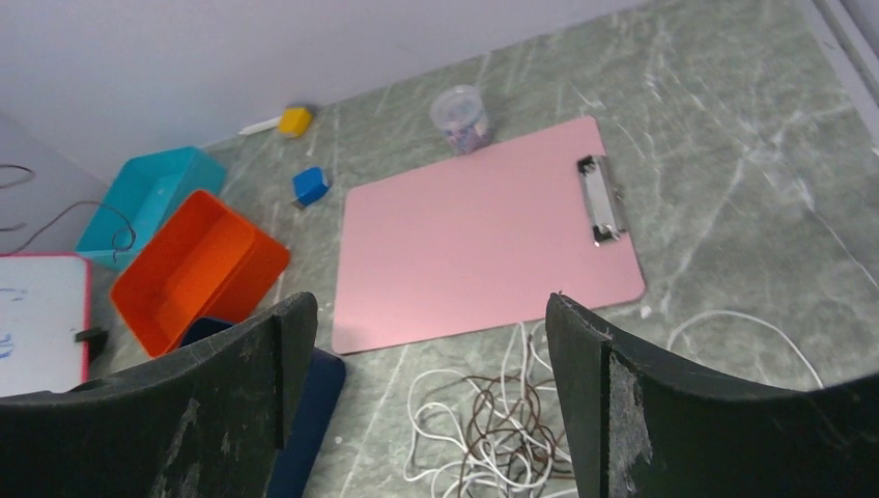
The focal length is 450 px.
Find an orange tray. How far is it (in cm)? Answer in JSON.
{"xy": [208, 265], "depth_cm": 62.1}
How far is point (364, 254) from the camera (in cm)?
51.7
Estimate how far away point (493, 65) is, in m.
0.588
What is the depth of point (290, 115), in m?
0.682
